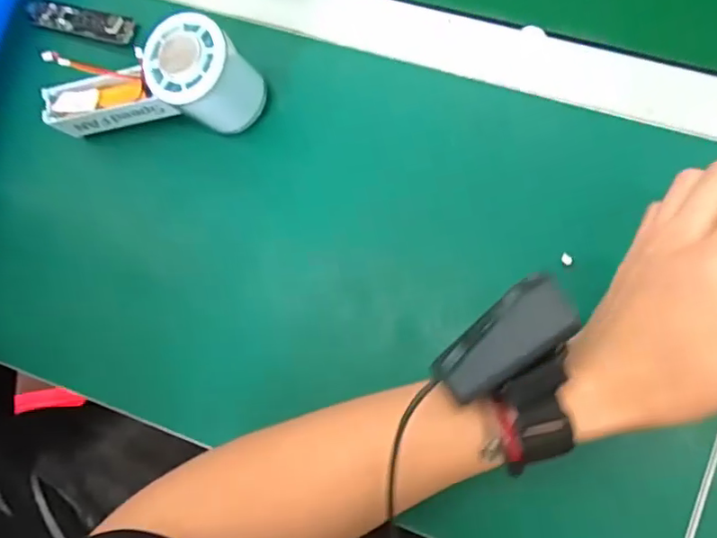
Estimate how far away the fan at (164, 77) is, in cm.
37.6
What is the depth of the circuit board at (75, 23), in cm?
42.2
